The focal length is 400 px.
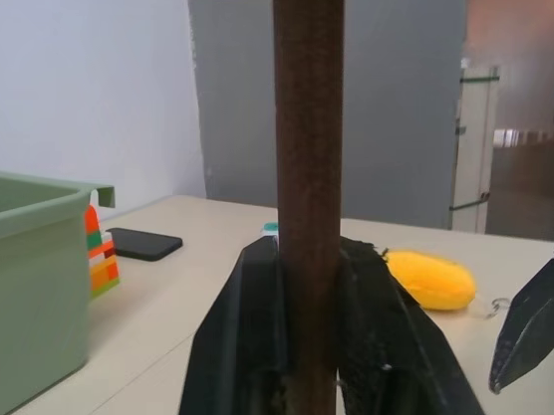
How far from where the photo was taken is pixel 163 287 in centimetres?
45.0

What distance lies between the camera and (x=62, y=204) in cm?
27.5

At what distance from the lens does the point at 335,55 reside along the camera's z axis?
0.07 metres

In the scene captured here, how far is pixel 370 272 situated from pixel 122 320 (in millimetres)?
372

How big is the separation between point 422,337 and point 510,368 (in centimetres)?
11.6

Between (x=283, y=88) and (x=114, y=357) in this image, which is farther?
(x=114, y=357)

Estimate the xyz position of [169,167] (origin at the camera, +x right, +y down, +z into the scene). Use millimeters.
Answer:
(-234, -87, 854)

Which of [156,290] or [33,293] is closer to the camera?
[33,293]

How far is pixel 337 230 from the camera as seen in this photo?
0.07 metres

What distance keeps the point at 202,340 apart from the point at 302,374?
1.09 inches

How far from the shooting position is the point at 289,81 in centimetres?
7.0

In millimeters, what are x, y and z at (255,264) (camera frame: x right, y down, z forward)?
(-4, 11, 77)

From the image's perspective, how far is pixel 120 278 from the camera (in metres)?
0.47

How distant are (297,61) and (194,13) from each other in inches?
34.59

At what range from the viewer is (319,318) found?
0.253 feet

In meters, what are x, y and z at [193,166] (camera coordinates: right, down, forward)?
(-0.195, -0.095, 0.919)

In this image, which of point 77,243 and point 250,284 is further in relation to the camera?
point 77,243

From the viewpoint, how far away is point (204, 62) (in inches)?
33.89

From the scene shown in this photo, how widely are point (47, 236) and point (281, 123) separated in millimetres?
263

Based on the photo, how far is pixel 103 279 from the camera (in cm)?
43.6

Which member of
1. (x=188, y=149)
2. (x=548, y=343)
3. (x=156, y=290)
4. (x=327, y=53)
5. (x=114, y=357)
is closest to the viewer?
(x=327, y=53)

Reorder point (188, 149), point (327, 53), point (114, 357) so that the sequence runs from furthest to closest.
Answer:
point (188, 149), point (114, 357), point (327, 53)

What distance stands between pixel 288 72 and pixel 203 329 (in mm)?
47
